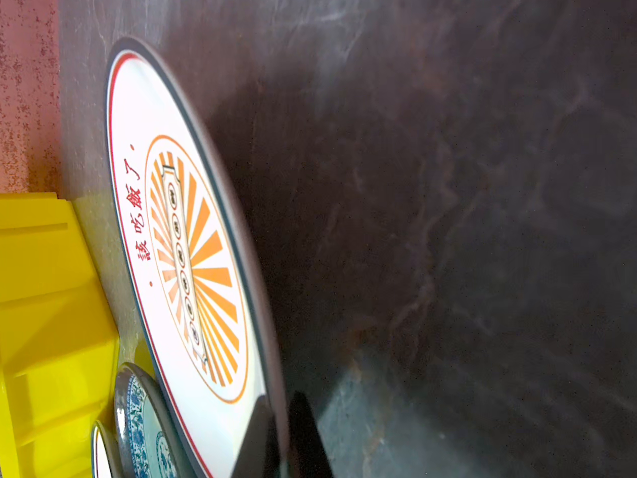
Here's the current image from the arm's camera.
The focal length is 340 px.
Point (465,142) or point (213,346): which one is farther away from the camera? point (213,346)
What's the spatial distance between point (222,360) and point (131,82)? 4.7 inches
How far off is point (385,214) from whoever took this picture? 3.6 inches
